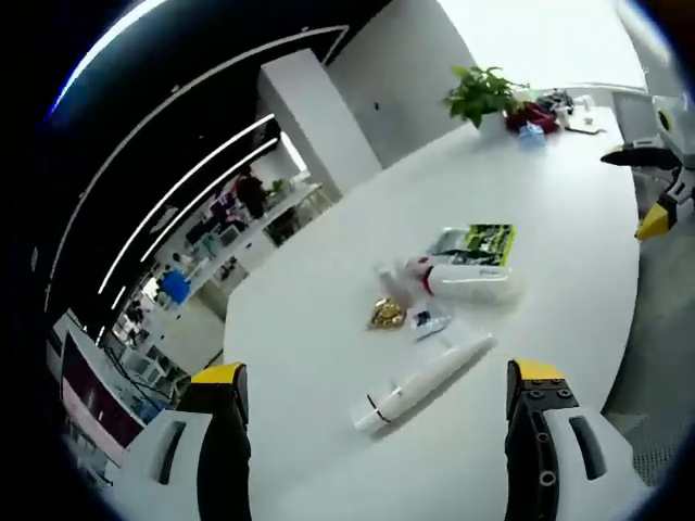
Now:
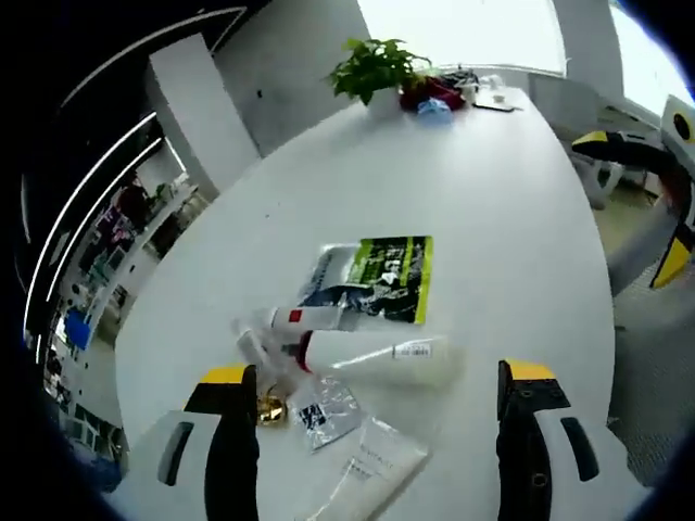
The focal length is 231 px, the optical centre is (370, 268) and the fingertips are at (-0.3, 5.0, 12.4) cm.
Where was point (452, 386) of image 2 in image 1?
[518, 307]
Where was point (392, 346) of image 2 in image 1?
[482, 271]
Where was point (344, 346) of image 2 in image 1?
[452, 272]
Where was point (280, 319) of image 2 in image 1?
[412, 262]
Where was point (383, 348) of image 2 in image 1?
[477, 272]
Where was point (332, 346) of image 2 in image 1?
[445, 272]
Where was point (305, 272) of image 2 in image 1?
[429, 242]
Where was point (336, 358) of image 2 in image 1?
[446, 278]
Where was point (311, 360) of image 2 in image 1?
[431, 279]
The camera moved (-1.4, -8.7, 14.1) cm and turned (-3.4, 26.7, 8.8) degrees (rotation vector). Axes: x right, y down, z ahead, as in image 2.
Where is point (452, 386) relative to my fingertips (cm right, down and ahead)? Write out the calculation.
Match in image 1: (518, 307)
Lens distortion: too large to triangulate
Depth ≈ 16.8 cm
Right of the camera ≈ 6.9 cm
Down from the camera ≈ 10.1 cm
From the fingertips = (right, down, depth) − fingertips = (6.9, 10.1, 16.8) − (-0.3, 5.0, 12.4) = (7.2, 5.1, 4.4) cm
If I closed now, would that point be between the fingertips? no
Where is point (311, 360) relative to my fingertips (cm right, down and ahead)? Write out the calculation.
Match in image 1: (431, 279)
Lens distortion: too large to triangulate
Depth ≈ 18.4 cm
Right of the camera ≈ -5.2 cm
Down from the camera ≈ 8.1 cm
From the fingertips = (right, down, depth) − fingertips = (-5.2, 8.1, 18.4) − (-0.3, 5.0, 12.4) = (-4.9, 3.1, 6.0) cm
If I closed now, would that point be between the fingertips? no
